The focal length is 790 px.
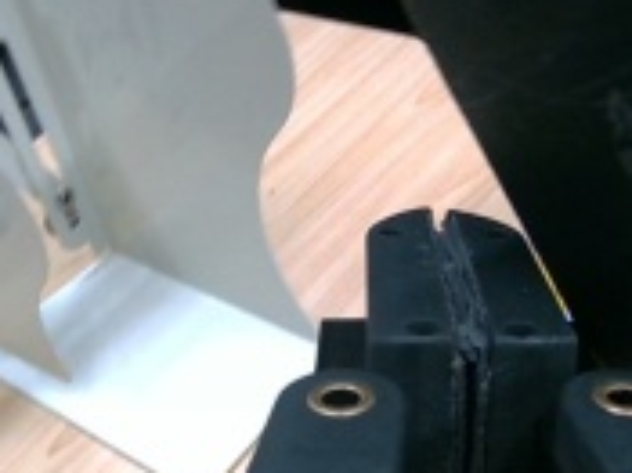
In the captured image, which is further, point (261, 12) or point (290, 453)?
point (261, 12)

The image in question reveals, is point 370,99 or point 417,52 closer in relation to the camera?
point 370,99

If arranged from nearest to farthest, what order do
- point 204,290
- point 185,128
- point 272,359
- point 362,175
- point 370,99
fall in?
point 185,128 → point 272,359 → point 204,290 → point 362,175 → point 370,99

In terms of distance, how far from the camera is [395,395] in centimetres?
7.5

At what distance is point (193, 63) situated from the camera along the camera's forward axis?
0.911ft

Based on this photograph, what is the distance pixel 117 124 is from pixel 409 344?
269mm

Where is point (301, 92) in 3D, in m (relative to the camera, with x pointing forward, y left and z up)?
(0.510, 0.008, 0.091)

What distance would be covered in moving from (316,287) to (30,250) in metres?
0.146

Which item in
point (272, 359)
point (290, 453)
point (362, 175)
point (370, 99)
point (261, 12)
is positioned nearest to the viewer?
point (290, 453)

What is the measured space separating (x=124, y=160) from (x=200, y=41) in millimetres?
91

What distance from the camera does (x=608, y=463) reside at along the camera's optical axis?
0.064m

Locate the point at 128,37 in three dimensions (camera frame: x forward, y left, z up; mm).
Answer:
(292, 66, 70)

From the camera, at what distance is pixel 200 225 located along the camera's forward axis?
337 mm

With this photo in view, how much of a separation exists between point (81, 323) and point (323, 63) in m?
0.260

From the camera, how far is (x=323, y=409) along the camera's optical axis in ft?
0.244

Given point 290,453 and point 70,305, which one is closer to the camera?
point 290,453

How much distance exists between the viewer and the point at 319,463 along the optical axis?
0.216 ft

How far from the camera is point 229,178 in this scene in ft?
1.000

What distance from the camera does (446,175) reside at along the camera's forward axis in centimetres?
42.6

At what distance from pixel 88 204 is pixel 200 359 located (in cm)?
9.8

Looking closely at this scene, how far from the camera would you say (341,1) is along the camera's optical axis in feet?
4.558

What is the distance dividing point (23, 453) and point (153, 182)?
12.0cm

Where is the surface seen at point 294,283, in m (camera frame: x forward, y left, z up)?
(0.369, 0.009, -0.022)
